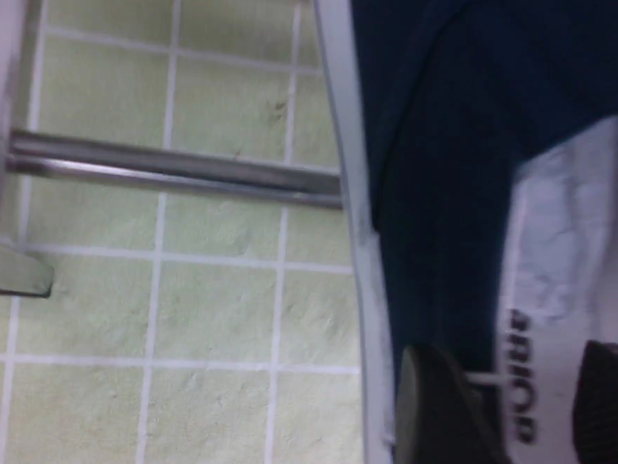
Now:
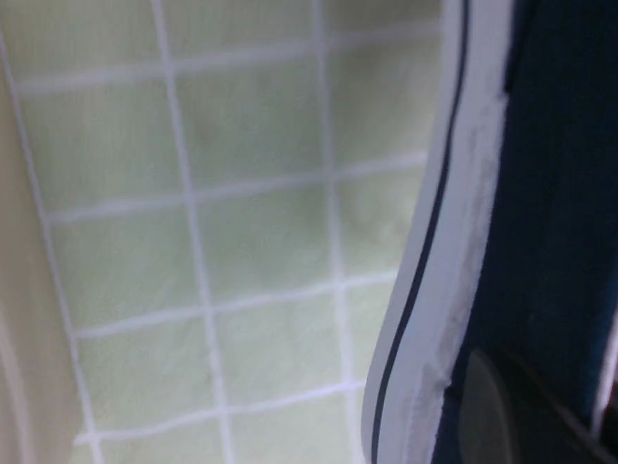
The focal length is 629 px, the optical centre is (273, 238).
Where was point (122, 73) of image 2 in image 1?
out of view
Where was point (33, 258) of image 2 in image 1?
out of view
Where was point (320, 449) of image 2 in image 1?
out of view
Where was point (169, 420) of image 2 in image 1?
out of view
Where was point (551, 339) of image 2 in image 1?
on the gripper
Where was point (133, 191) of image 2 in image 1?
out of view
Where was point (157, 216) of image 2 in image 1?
out of view
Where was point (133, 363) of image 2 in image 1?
out of view
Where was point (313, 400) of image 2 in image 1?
out of view
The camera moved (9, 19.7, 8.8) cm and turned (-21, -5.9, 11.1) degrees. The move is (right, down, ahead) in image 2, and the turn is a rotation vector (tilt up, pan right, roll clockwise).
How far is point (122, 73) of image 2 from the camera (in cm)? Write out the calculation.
Same point in image 1: out of view, so can't triangulate
Depth by eye ≈ 19.6 cm
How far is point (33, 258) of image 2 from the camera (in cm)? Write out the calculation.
Same point in image 1: out of view, so can't triangulate
Depth by eye ≈ 20.1 cm
